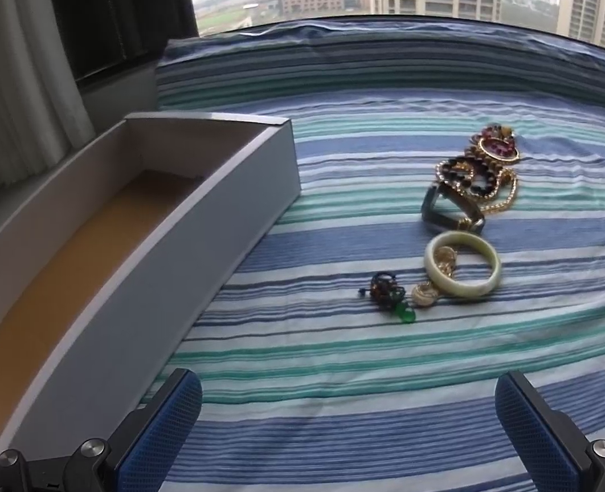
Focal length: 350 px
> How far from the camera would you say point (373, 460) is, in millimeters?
about 207 millimetres
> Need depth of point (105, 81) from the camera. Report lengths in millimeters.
about 715 millimetres
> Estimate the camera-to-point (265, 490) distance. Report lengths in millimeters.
about 201 millimetres
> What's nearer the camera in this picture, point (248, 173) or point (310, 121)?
point (248, 173)
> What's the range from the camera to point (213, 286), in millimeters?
about 328 millimetres
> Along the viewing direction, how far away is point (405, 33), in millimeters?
about 597 millimetres
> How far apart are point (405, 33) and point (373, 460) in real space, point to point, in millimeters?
about 718 millimetres
